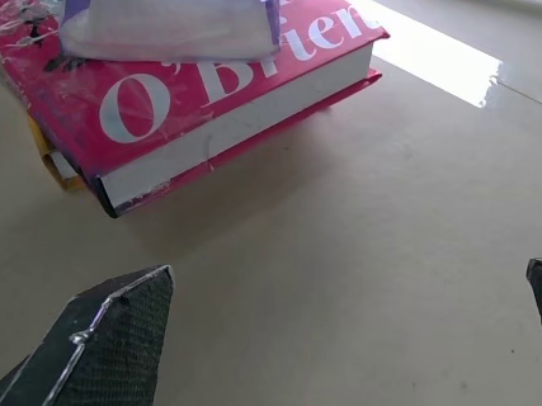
Need depth of the surface at 237,116 from the camera. Give it in centimeters. Return JSON.
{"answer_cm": 21.5}
Need depth of the surface at 481,208 from the camera. Give it in centimeters. Return JSON.
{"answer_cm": 23.5}
Need depth of the surface at 191,78 from the camera. Give it in centimeters. Return JSON.
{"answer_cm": 21.6}
